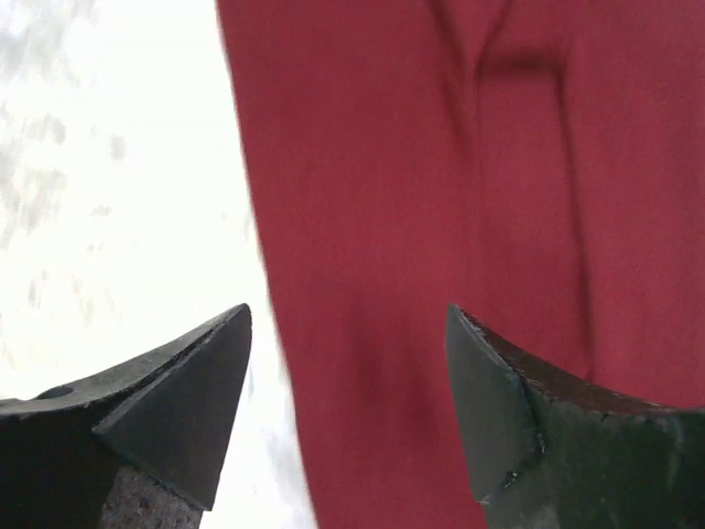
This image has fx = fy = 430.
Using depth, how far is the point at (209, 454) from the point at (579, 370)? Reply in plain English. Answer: The vector from the point at (209, 454) to the point at (579, 370) has a length of 8.9 inches.
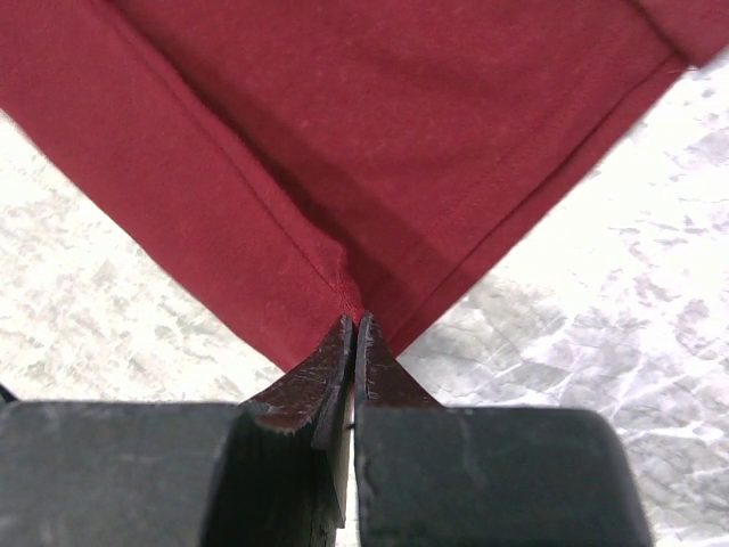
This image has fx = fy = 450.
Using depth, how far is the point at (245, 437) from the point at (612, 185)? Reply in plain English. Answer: The vector from the point at (245, 437) to the point at (612, 185) has a length of 7.3 inches.
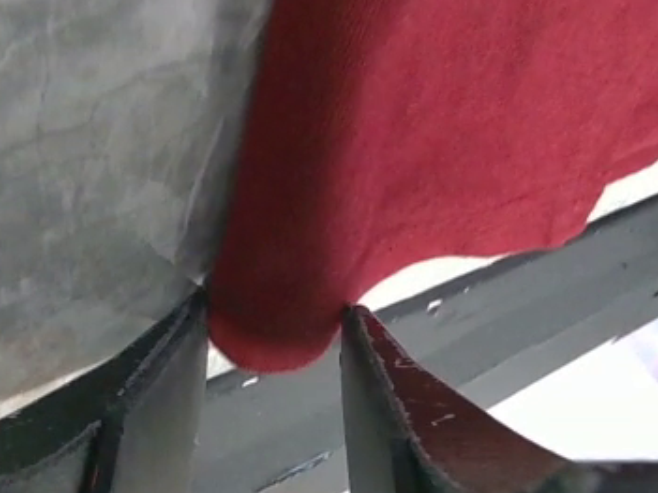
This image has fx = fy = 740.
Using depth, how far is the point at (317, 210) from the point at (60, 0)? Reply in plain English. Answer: The vector from the point at (317, 210) to the point at (60, 0) has a length of 2.2 inches.
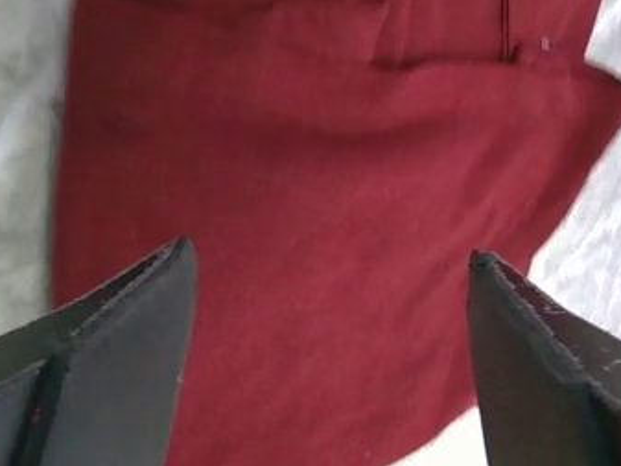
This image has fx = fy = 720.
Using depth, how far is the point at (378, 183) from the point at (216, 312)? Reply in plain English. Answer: The vector from the point at (378, 183) to the point at (216, 312) has a length of 3.0 inches.
